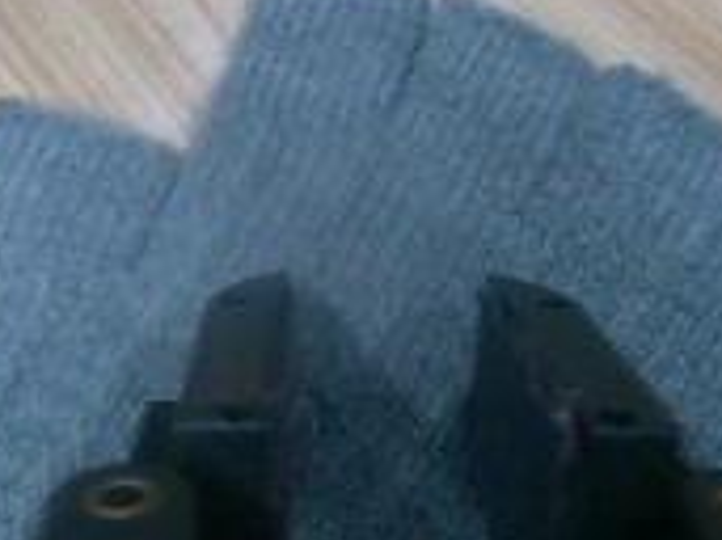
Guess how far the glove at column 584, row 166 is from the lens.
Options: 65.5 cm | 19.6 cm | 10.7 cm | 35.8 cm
10.7 cm
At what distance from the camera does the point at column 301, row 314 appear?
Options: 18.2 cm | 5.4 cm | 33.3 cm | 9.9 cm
9.9 cm
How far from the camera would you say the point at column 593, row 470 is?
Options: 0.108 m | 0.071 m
0.071 m
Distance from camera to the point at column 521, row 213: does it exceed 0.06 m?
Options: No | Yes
Yes
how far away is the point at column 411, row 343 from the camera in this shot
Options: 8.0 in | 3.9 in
3.9 in
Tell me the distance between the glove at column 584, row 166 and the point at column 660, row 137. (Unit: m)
0.010 m
